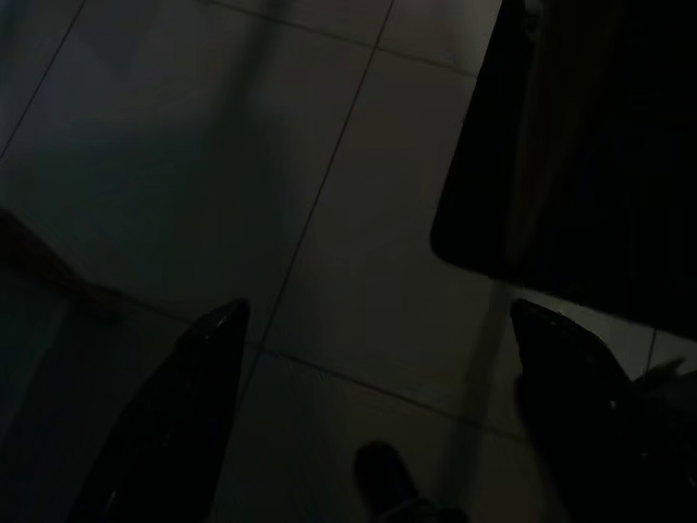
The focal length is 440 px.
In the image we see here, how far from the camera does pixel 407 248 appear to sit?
69.7 cm

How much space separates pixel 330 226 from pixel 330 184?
0.071 meters

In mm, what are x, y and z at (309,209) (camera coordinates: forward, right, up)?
(714, -62, 87)

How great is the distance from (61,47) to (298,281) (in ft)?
2.195

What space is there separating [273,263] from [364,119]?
0.292 metres

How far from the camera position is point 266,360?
0.669m

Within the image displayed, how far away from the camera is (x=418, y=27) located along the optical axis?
0.781 m

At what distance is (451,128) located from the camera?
739 millimetres

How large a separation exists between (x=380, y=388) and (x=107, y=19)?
861mm

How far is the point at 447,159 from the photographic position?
728 millimetres

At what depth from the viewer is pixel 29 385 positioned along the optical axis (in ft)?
2.121

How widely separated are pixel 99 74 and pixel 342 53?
0.470m

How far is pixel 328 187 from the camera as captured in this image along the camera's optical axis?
2.373 feet

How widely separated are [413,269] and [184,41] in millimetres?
620

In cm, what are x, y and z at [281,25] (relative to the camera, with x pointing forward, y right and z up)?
(81.1, -12.4, 44.4)

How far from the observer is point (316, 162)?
732mm

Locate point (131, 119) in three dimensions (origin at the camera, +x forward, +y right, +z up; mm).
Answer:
(818, -409, 271)

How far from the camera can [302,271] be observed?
694 millimetres
